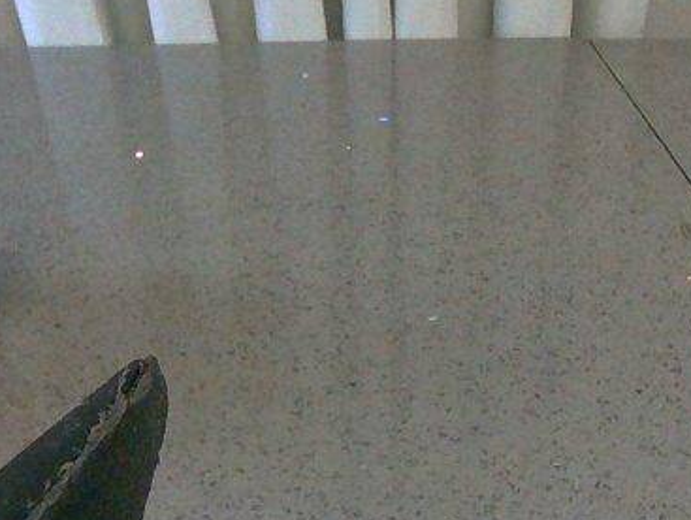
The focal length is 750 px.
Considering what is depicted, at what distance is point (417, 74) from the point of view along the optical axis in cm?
62.5

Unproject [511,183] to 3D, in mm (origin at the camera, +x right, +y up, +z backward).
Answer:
(104, 48, -463)

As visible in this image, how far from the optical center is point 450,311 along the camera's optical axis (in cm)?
36.1

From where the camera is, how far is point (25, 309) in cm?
37.8

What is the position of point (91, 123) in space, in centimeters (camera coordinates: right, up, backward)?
(-19.0, 10.3, -56.6)

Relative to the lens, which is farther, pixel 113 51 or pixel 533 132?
pixel 113 51

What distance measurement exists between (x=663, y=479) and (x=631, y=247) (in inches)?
6.23

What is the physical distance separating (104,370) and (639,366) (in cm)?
23.4

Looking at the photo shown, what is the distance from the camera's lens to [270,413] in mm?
312

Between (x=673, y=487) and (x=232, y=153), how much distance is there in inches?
13.75

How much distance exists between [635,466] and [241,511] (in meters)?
0.145

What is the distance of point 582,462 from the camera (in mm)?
282

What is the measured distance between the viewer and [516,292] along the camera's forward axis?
0.370 metres

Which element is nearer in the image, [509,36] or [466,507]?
[466,507]

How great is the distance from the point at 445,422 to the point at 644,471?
0.076 m

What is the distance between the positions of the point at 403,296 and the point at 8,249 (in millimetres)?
224

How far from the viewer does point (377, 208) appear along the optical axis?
44.5cm

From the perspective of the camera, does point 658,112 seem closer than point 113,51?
Yes

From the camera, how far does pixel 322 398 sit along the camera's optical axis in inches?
12.51

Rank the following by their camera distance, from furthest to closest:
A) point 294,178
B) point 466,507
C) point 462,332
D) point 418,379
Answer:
point 294,178
point 462,332
point 418,379
point 466,507

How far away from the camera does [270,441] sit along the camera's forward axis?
299 millimetres

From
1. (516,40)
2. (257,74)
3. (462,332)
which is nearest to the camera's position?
(462,332)

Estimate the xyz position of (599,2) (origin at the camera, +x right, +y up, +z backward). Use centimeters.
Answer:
(24.1, 24.3, -68.2)
